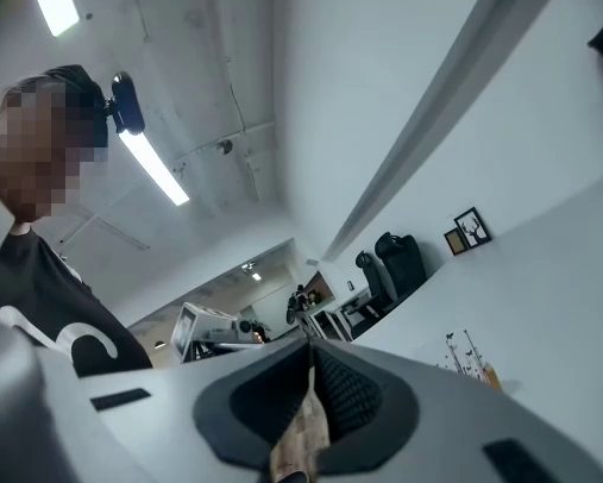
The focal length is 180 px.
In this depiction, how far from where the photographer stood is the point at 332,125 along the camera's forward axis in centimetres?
121.4

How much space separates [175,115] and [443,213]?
101.19 inches

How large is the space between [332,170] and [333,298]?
262.6cm

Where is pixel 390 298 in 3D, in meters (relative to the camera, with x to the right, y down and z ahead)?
(0.908, 0.575, 1.650)

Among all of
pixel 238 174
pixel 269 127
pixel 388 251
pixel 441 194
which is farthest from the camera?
pixel 238 174

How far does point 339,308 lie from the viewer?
6.620 feet

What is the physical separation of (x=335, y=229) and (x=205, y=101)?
2.035 metres

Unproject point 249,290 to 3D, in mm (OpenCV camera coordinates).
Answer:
(-1484, 1373, 4883)

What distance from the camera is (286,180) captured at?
2.729 metres

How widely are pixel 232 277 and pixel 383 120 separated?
4935 mm

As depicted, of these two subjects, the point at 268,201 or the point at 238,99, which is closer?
the point at 238,99

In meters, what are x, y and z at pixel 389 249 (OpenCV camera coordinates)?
(0.660, 0.053, 1.255)

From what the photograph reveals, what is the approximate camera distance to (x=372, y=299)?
1.473 meters

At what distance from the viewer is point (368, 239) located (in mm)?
1770

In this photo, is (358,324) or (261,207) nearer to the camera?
(358,324)

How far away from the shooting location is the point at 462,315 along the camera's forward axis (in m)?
0.367

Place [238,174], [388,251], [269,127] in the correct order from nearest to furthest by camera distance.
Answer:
1. [388,251]
2. [269,127]
3. [238,174]

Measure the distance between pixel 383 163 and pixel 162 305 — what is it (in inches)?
142.37

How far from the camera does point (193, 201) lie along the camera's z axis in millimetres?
2794

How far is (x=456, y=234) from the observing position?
0.838m

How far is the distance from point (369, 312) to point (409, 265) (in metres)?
0.611

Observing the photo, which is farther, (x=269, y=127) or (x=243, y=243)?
(x=243, y=243)

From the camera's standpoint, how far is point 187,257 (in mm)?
2926
